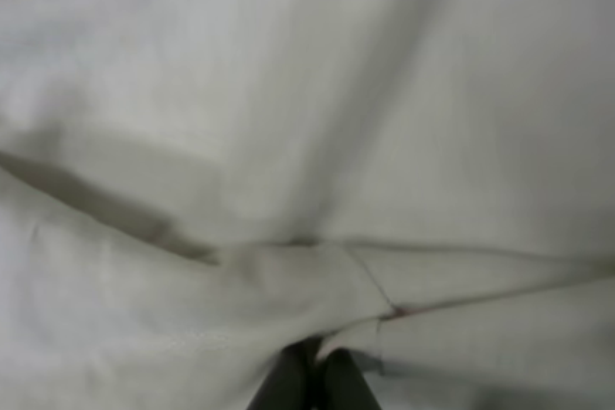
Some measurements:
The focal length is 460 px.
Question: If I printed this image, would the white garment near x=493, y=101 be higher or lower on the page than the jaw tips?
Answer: higher

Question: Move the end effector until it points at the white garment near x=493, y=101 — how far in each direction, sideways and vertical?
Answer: 3.8 centimeters right / 4.8 centimeters up

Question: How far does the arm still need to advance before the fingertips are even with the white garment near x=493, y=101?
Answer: 2.7 centimeters

